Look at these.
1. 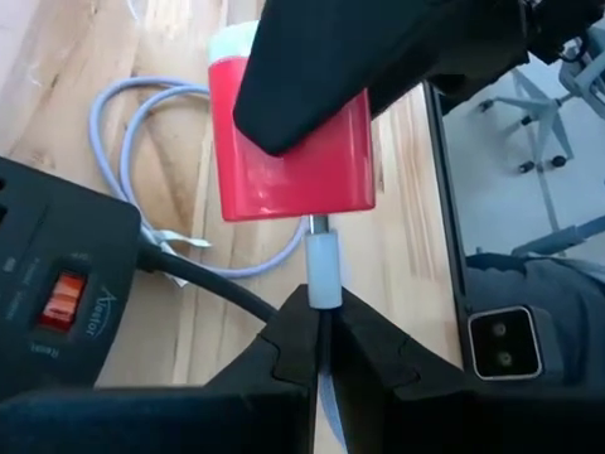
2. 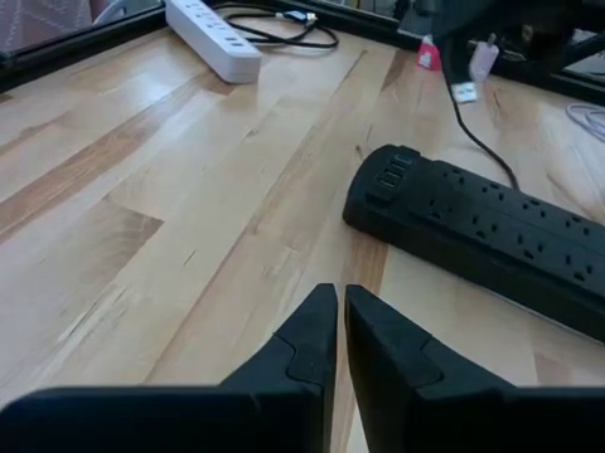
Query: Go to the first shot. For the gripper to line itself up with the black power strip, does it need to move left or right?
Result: left
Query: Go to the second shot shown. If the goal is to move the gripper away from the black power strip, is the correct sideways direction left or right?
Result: left
